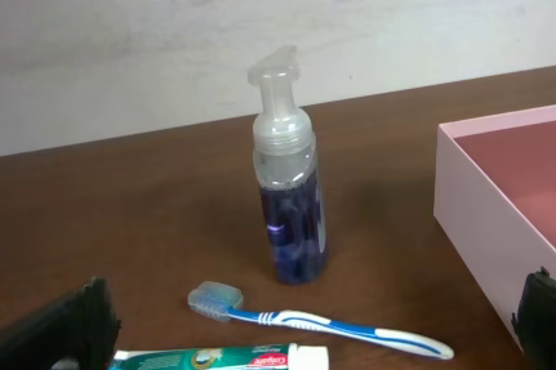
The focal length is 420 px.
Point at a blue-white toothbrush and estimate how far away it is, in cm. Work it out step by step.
Location: (217, 299)
Edge pixels: (190, 294), (441, 359)
Apparent span = sqrt((441 - 190)^2 + (359 - 294)^2) = 259 px
Real span ≈ 18.5 cm
Distance from the camera = focal length * real span / apparent span = 420 * 18.5 / 259 = 30.0 cm
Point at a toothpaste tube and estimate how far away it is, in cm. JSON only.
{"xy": [285, 361], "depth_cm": 25.1}
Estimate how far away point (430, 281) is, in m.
0.32
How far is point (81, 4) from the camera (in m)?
0.52
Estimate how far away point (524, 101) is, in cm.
57.0
